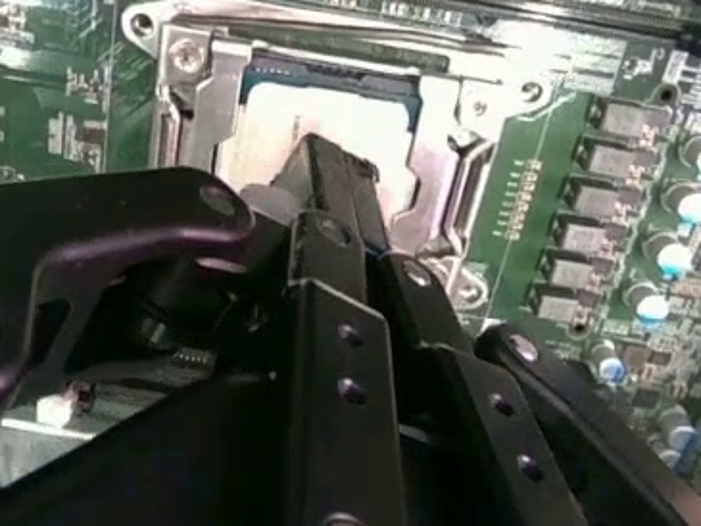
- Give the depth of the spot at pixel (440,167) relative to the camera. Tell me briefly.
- 18.9 centimetres, roughly.
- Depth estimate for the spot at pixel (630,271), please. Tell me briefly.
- It's about 21.0 centimetres away.
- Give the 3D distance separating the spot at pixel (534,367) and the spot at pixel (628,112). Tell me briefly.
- Approximately 9.2 centimetres.
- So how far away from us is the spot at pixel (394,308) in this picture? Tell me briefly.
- It's 11.7 centimetres away.
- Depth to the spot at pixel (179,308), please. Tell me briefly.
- 10.5 centimetres.
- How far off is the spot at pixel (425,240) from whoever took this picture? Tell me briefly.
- 19.9 centimetres from the camera.
